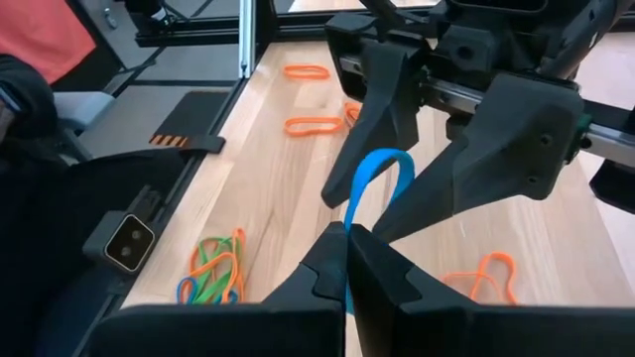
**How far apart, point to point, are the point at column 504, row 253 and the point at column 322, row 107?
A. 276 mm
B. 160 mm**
A

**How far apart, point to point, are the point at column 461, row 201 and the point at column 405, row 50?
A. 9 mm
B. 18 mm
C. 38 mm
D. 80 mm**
D

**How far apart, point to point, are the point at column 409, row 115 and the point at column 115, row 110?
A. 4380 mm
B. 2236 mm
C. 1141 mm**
B

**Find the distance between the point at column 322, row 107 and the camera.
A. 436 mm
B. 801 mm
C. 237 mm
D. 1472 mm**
A

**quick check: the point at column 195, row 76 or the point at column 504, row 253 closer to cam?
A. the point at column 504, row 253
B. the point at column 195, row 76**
A

